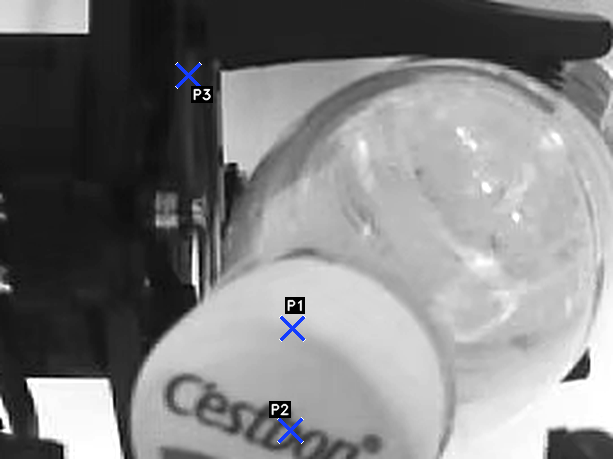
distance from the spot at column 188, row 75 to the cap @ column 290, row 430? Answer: The vector from the spot at column 188, row 75 to the cap @ column 290, row 430 has a length of 122 millimeters.
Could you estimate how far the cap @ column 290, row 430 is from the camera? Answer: The cap @ column 290, row 430 appears at a camera distance of 119 millimeters.
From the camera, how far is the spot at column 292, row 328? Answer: The spot at column 292, row 328 appears at a camera distance of 117 millimeters.
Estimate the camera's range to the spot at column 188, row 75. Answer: From the look of it, the spot at column 188, row 75 is 226 millimeters from the camera.
